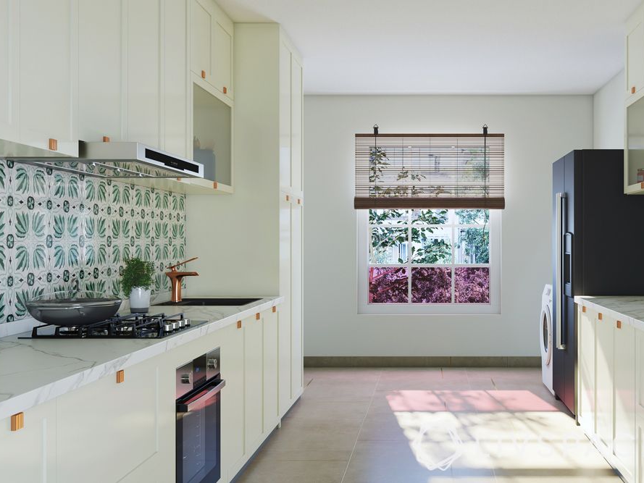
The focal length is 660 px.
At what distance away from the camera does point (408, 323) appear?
660cm

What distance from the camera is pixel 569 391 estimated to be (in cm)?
471

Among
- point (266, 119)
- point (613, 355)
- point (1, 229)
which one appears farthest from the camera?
point (266, 119)

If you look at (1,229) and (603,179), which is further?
(603,179)

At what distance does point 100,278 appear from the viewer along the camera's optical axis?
312 cm

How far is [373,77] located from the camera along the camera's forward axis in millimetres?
5855

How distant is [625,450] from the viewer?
10.9 feet

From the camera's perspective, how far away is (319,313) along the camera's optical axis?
6599 millimetres

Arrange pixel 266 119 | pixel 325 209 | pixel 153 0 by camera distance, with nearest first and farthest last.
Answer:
pixel 153 0
pixel 266 119
pixel 325 209

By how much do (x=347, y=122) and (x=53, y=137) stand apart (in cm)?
468

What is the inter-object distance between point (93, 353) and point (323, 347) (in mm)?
4708

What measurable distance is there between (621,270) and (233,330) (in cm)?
267

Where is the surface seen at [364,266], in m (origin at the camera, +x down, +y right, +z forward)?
(0.25, 0.43, 6.71)

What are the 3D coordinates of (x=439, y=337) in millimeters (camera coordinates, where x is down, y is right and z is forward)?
(946, 1161, 6589)

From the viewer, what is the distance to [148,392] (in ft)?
7.20

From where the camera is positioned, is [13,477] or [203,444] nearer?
[13,477]

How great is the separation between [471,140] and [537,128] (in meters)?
0.65

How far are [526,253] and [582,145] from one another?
3.87 feet

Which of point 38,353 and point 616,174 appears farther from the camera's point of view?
point 616,174

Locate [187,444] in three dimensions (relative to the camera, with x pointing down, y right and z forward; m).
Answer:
(0.79, -0.52, 2.57)

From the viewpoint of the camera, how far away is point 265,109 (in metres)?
4.31

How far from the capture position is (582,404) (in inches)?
169

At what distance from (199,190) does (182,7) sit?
3.50 ft
